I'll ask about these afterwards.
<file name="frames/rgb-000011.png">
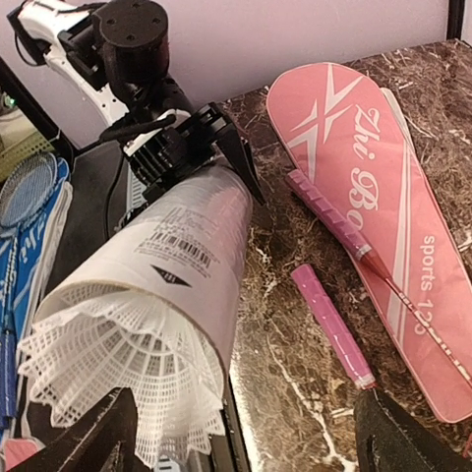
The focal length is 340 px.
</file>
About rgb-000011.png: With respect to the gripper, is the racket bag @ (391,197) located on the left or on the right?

right

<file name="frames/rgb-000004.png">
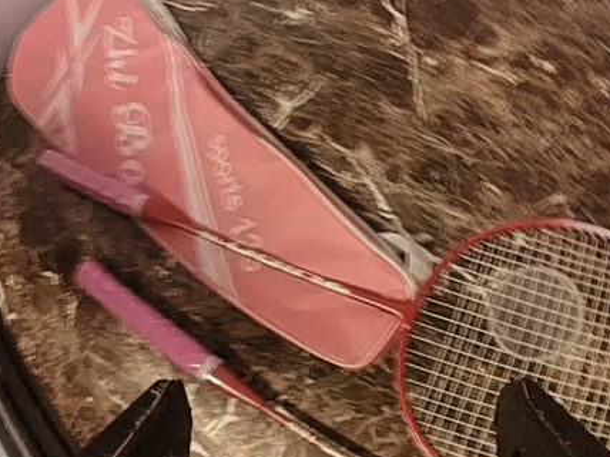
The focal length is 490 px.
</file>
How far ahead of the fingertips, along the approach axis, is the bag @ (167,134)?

about 36.2 centimeters

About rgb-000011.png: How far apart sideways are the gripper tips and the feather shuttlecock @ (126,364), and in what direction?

left by 4.3 centimeters

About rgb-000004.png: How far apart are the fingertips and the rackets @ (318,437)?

about 26.4 centimeters

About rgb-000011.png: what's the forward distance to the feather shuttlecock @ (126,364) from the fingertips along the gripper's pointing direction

about 1.8 centimeters

